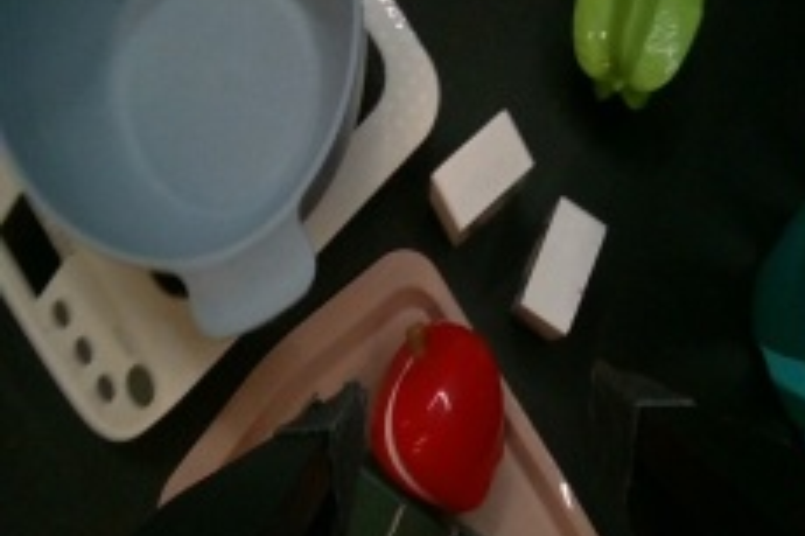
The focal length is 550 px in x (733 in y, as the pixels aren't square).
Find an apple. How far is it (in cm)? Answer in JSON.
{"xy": [439, 415], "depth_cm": 19.9}
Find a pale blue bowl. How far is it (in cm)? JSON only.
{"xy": [176, 82], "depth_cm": 21.2}
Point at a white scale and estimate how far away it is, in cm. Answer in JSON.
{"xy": [89, 275], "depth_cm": 22.9}
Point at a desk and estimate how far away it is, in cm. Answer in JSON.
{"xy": [719, 187], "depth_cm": 24.7}
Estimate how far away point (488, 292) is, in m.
0.25
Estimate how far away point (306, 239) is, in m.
0.16
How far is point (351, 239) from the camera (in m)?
0.25
